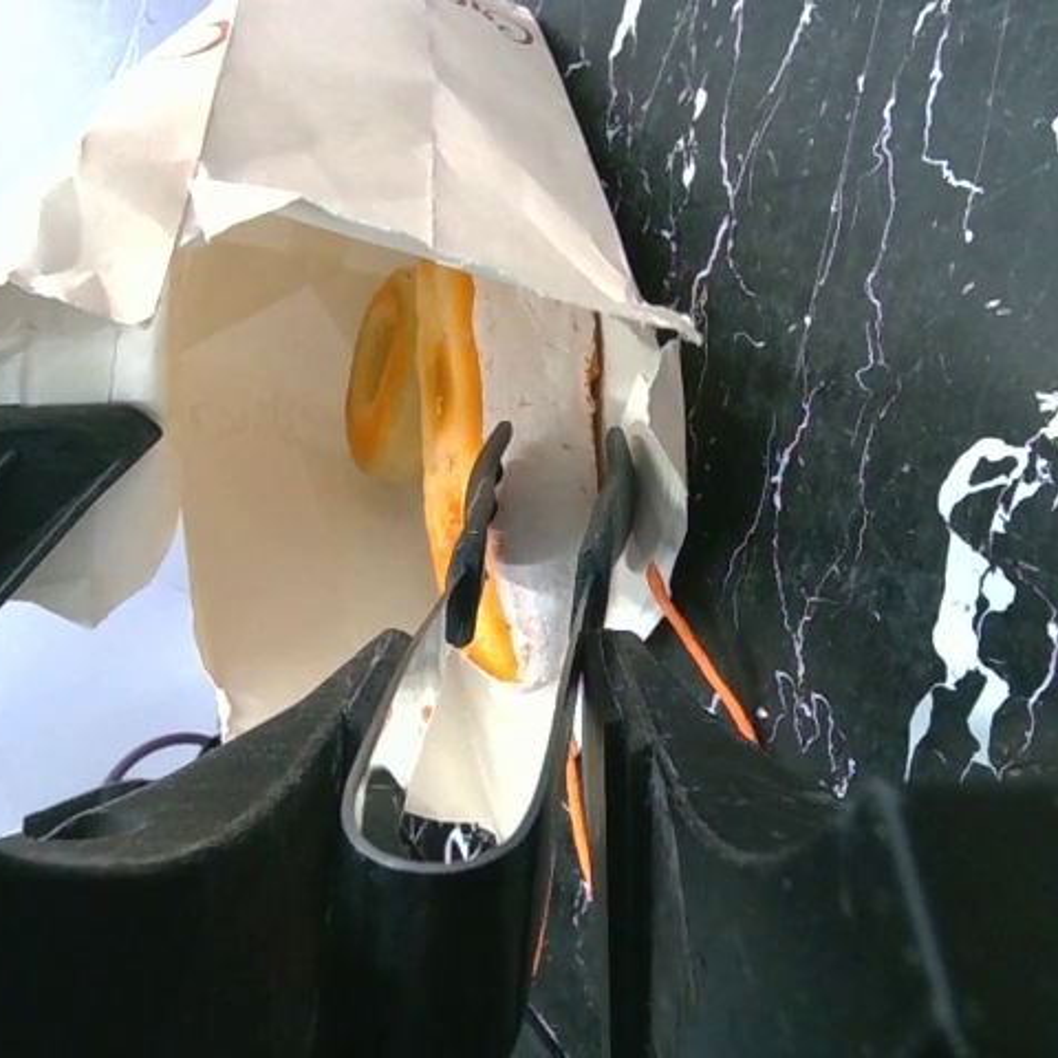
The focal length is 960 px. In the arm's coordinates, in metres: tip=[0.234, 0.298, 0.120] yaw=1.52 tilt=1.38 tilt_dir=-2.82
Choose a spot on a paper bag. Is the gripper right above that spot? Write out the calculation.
Paper bag: at (338, 137)
Spot straight below the gripper: (947, 683)
Error right in the image ~ -0.059 m
Error up in the image ~ 0.130 m
Image right, in the arm's axes = (cos(yaw), sin(yaw)) = (cos(1.52), sin(1.52)) = (0.051, 0.999)
Image up, in the arm's axes = (-sin(yaw), cos(yaw)) = (-0.999, 0.051)
Move = error right * image right + error up * image up = -0.059 * (0.051, 0.999) + 0.130 * (-0.999, 0.051) = (-0.133, -0.052) m
Target = tip + move = (0.234, 0.298) + (-0.133, -0.052) = (0.101, 0.246) m
Length of the move = sqrt((-0.133)**2 + (-0.052)**2) = 0.143 m
Lined up (within 0.02 m)? 0.143 >= 0.02, so no
